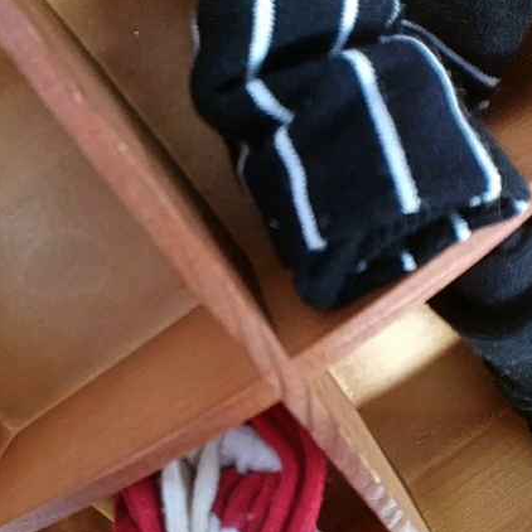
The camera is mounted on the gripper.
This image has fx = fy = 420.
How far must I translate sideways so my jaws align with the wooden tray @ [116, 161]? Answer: Left: 1.1 centimetres.
